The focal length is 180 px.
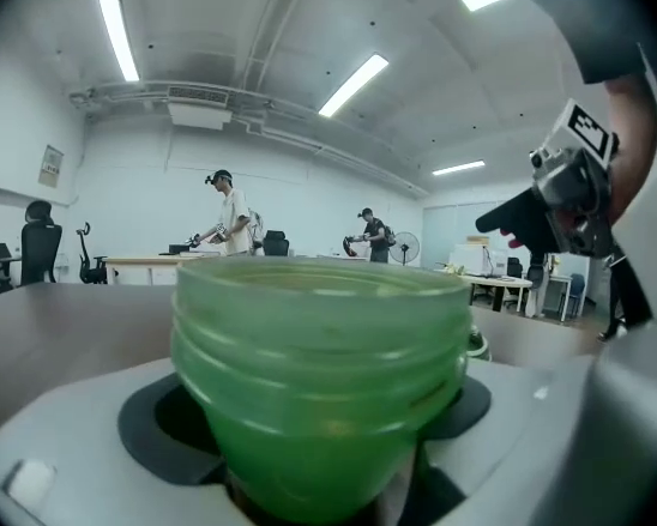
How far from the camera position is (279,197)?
129.10 inches

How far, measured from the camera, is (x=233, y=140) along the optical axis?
8.754 ft

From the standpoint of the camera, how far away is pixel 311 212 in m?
3.650

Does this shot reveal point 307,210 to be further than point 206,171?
Yes

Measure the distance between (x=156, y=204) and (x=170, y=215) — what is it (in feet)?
1.040

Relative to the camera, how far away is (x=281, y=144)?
3.135 metres

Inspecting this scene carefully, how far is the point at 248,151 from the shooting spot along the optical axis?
2.851 meters

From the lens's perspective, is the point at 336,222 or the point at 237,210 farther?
the point at 336,222

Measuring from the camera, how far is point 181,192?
92.90 inches

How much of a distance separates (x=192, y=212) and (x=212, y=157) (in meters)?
1.041

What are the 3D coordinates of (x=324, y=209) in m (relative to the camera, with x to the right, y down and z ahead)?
(-0.087, -1.165, 3.791)

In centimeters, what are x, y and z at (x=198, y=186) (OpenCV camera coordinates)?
(-218.3, -130.6, 249.6)

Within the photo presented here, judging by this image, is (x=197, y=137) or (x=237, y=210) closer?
(x=237, y=210)

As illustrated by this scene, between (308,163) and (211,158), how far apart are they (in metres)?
1.894

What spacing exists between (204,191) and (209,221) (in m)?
0.529

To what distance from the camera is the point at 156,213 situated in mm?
2175

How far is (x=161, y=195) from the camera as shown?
2.180 metres
